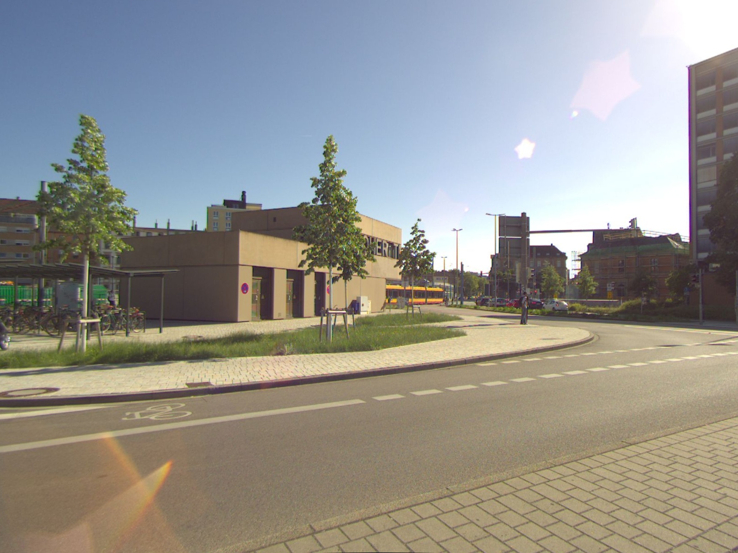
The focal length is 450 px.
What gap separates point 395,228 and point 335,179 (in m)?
29.1

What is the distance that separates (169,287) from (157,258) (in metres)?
1.87

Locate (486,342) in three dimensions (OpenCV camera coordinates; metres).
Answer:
(3.34, 1.80, 12.84)

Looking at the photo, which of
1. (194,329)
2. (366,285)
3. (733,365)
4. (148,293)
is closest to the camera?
(733,365)

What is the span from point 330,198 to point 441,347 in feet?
17.5

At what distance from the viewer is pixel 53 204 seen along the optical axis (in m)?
11.6

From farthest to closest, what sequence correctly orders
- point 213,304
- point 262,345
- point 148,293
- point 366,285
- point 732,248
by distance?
1. point 732,248
2. point 366,285
3. point 148,293
4. point 213,304
5. point 262,345

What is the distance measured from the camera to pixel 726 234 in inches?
1787

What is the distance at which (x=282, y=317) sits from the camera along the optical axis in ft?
81.6

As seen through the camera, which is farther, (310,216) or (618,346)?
(310,216)

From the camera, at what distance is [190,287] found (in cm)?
2472

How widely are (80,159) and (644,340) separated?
661 inches

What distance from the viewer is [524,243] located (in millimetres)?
26483

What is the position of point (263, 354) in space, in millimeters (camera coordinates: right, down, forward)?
(-2520, 1795, 10919)

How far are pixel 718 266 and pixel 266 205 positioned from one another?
40369mm

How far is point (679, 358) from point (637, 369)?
235 centimetres

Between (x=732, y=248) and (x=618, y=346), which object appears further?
(x=732, y=248)

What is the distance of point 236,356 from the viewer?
34.4 ft

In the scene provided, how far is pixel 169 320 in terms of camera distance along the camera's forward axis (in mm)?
22803

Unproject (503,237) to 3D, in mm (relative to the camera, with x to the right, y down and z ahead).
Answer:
(7855, -2205, 26307)

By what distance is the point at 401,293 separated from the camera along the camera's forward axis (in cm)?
5740

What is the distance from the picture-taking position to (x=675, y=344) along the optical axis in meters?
12.8

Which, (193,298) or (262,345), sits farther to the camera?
(193,298)
